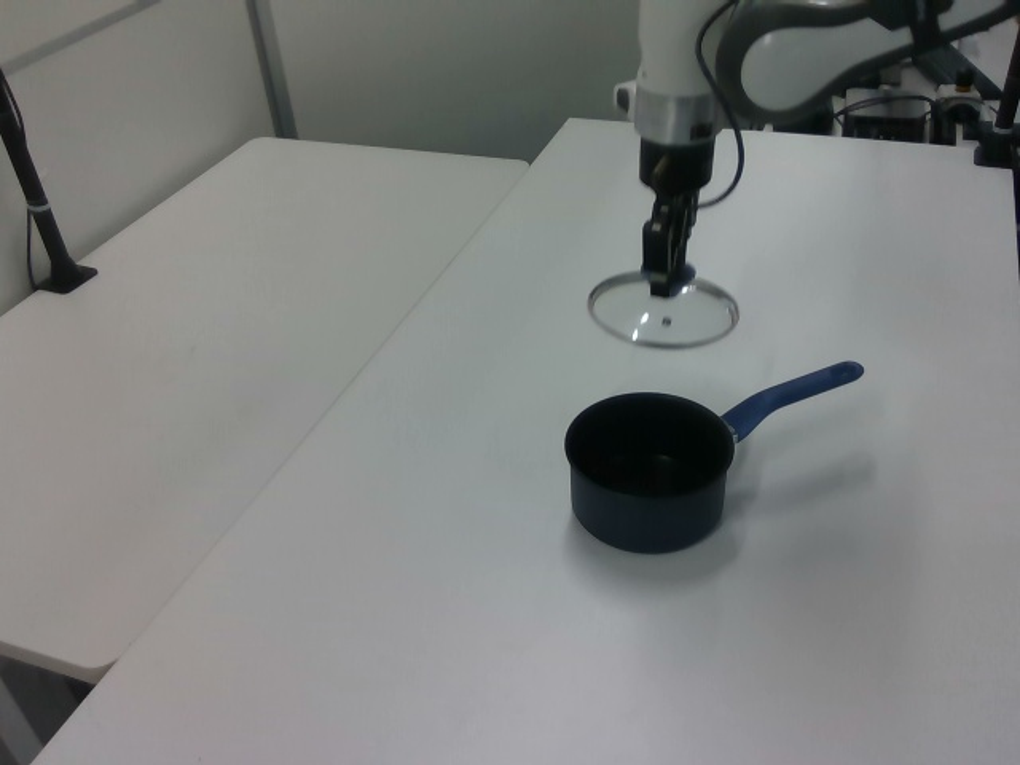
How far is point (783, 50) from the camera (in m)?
0.79
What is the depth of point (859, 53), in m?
0.79
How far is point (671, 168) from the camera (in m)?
0.96
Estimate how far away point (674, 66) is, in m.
0.90
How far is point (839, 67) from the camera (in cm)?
79.2
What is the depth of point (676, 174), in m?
0.96
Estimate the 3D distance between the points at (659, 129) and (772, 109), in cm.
14.4
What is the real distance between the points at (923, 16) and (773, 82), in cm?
12.1
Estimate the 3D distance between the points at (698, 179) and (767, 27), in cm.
20.5
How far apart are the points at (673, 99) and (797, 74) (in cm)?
14.7
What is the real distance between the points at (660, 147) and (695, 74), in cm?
9.0
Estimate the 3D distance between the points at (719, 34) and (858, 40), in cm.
14.3
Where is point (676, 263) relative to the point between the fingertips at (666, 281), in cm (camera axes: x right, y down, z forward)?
1.3, -2.1, 1.5
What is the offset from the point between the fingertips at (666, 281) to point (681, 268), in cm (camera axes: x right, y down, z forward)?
1.9, -1.6, 1.6
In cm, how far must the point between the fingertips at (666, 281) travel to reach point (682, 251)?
3.9
